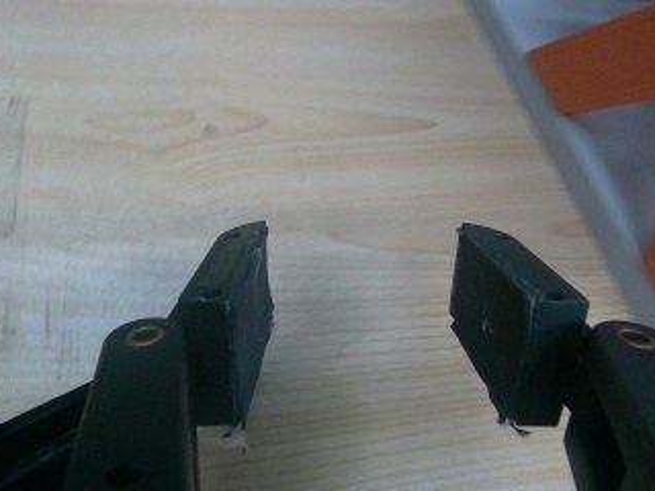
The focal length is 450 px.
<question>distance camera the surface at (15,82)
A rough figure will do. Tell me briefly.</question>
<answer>Somewhere near 6in.</answer>
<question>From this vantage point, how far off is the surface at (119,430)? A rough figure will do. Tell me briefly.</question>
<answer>I'd say 2in.</answer>
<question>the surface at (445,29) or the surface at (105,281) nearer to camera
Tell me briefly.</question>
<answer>The surface at (105,281) sits closer.</answer>
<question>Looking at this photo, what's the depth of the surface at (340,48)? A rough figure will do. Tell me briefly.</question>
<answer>Approximately 8in.</answer>
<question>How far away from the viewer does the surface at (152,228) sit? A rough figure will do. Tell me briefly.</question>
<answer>The depth is 5in.</answer>
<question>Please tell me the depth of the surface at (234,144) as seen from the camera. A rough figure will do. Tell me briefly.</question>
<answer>6in.</answer>
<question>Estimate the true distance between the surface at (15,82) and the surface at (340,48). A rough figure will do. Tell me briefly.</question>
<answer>The distance is about 5in.</answer>
